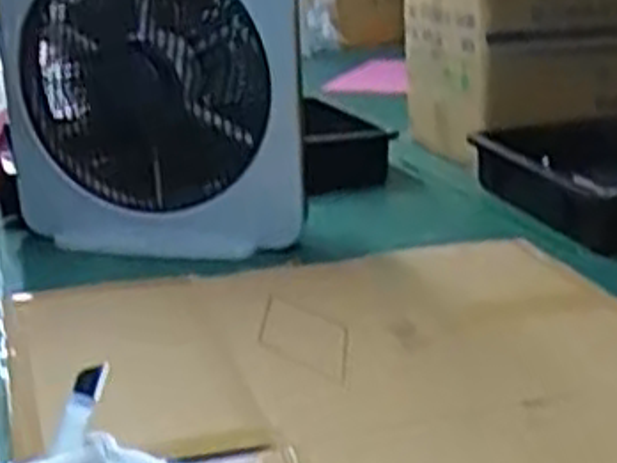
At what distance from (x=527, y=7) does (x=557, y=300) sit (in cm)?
64.3

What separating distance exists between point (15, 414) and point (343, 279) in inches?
15.22

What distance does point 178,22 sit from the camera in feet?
4.345

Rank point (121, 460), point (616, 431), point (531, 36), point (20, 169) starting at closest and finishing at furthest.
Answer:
1. point (121, 460)
2. point (616, 431)
3. point (20, 169)
4. point (531, 36)

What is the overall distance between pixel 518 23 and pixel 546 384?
0.841 metres

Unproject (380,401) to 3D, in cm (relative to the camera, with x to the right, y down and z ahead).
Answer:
(6.2, 14.7, 94.9)

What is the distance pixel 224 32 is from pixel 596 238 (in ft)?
1.690

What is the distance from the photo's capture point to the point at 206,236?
1354 millimetres

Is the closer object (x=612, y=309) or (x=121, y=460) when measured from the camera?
(x=121, y=460)

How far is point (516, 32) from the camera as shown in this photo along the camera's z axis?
1.664 meters

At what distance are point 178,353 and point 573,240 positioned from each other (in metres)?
0.547

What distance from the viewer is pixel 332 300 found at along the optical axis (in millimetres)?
1159

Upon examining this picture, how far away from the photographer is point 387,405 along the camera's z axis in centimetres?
93.8

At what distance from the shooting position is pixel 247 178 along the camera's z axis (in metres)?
1.317

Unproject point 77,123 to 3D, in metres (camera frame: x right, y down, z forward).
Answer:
(-0.298, -0.139, 1.423)

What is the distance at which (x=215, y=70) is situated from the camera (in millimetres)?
1355

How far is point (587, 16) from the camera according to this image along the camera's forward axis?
1.674 metres

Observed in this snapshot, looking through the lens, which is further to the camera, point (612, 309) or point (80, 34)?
point (80, 34)

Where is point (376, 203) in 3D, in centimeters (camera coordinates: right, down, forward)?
(9.9, -4.1, 159.6)

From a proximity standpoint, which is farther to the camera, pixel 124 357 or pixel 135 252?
pixel 135 252

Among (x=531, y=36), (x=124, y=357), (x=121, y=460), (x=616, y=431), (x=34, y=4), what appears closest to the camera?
(x=121, y=460)

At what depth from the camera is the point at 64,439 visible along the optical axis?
2.352 feet

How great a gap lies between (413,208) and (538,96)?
0.990 ft
